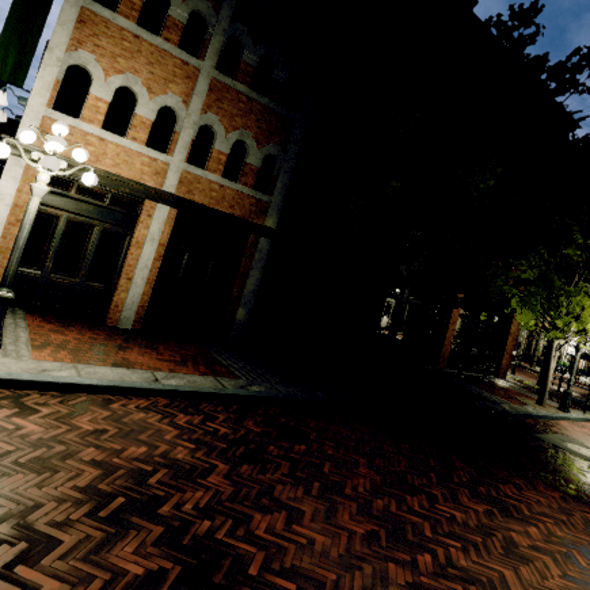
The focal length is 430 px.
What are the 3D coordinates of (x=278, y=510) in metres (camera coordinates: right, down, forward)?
(-0.15, 2.35, 5.20)

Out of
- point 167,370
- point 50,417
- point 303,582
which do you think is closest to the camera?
point 303,582

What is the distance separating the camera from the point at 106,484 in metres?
4.84

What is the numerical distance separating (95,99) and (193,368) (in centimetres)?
623

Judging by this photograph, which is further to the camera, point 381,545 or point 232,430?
point 232,430

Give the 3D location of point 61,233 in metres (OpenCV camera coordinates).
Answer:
(-5.10, -1.43, 9.91)

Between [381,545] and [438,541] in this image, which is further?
[438,541]

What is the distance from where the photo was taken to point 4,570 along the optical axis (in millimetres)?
3531

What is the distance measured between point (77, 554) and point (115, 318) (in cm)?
756

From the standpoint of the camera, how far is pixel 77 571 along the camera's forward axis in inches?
145

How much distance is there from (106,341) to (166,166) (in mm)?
4294

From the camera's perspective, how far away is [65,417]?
6.02m

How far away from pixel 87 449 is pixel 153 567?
1.97 meters

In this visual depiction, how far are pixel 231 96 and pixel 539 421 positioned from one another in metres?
14.1

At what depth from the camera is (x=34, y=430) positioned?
5492 millimetres

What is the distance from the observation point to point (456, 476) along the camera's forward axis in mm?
7651

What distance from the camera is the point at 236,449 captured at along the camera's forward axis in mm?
6420

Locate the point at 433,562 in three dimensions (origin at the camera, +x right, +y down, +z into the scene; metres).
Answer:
(1.54, 2.86, 5.01)

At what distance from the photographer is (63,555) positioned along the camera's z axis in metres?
3.80

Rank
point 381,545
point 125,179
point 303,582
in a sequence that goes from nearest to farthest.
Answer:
point 303,582 < point 381,545 < point 125,179

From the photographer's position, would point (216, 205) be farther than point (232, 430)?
Yes

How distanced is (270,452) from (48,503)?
9.78 feet

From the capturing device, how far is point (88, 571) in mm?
3705
